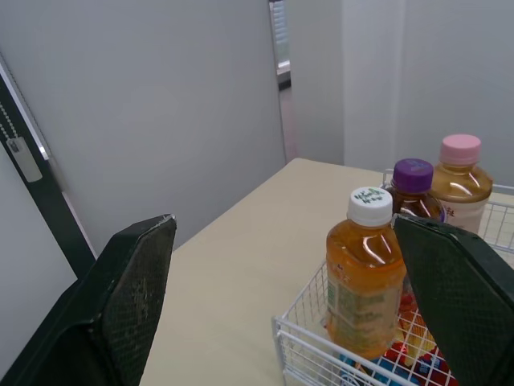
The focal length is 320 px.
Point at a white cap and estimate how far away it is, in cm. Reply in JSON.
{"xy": [370, 205], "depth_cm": 23.3}
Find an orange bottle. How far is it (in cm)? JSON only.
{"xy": [366, 269], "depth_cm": 23.1}
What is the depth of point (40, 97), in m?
0.559
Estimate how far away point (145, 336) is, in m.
0.073
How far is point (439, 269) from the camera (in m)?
0.077
